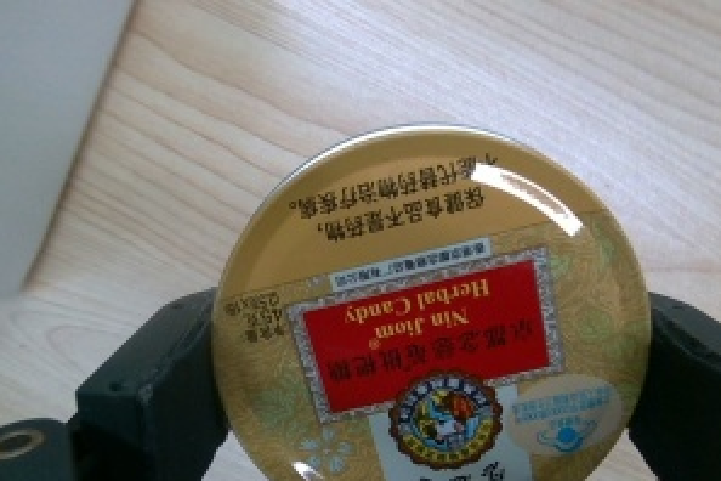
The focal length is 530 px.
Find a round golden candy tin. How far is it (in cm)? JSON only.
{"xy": [433, 317], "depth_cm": 7.7}
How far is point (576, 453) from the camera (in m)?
0.082
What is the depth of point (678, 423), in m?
0.077
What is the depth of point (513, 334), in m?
0.077
